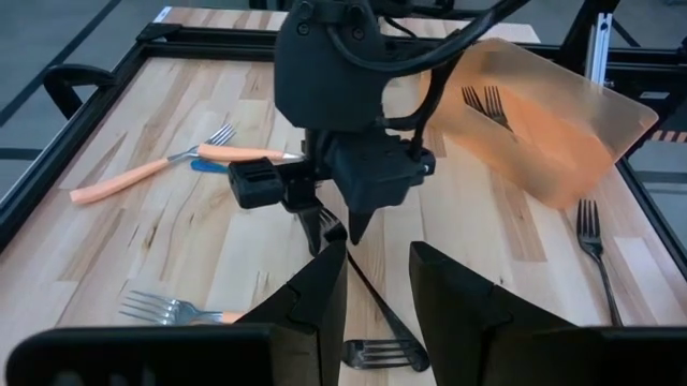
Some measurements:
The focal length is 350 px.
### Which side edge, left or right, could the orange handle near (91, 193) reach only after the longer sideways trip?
right

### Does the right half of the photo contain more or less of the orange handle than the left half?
less

